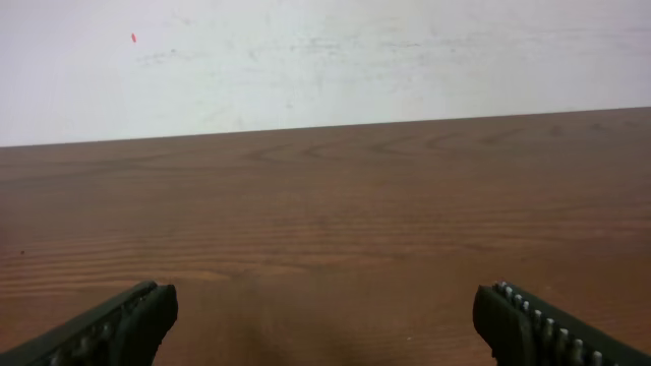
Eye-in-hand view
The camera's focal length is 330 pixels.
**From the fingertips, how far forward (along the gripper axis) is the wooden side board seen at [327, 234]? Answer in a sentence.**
In the gripper's forward direction, the gap from the tips to the wooden side board seen at [327, 234] measures 23.3 cm.

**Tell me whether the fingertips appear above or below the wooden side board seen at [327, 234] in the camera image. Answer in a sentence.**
In the camera image, the fingertips are below the wooden side board seen at [327, 234].

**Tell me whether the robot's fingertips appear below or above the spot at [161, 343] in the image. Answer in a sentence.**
The robot's fingertips appear above the spot at [161, 343] in the image.

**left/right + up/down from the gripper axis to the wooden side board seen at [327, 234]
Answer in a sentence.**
Move the gripper 0.1 cm to the left and 13.9 cm down.

